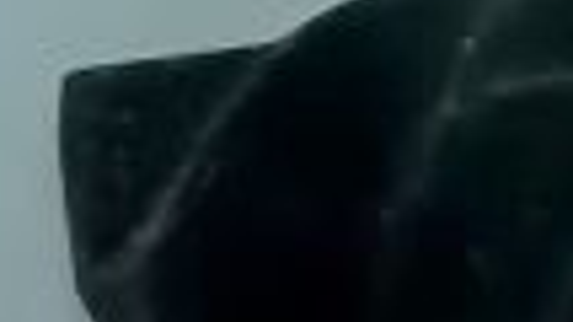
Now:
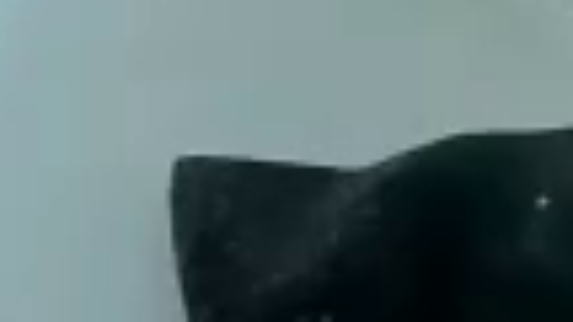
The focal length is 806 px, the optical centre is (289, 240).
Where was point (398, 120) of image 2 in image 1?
[298, 4]
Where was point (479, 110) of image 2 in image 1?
out of view
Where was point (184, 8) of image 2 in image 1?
out of view
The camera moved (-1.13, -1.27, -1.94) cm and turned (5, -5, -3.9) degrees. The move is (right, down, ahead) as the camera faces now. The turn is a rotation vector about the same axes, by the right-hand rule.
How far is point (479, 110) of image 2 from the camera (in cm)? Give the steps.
In image 1: out of view, so can't triangulate
Depth ≈ 27.0 cm
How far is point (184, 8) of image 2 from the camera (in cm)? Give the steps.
In image 1: out of view, so can't triangulate
Depth ≈ 26.5 cm
